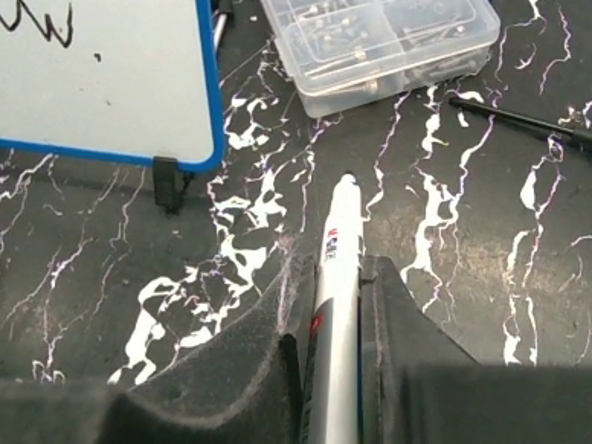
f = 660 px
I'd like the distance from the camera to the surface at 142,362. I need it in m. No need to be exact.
The camera is 0.37m from the surface at 142,362.
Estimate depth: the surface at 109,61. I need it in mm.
351mm or so.
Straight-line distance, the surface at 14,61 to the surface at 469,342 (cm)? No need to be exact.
Estimated: 28cm.
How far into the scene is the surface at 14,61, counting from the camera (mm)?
Depth: 363mm.
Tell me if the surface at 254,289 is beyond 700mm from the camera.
no
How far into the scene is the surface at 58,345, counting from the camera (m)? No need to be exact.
Estimated at 0.37m.
